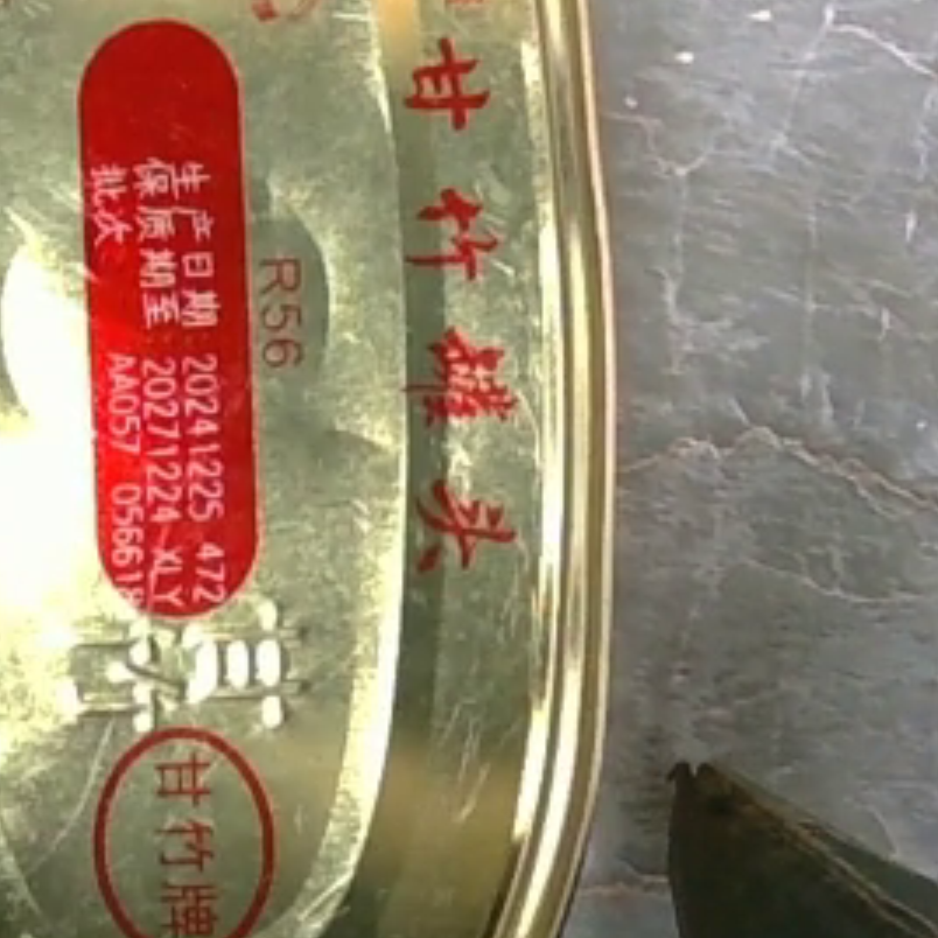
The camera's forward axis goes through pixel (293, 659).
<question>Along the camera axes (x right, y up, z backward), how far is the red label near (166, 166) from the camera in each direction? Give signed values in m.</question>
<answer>(-0.011, 0.041, -0.113)</answer>
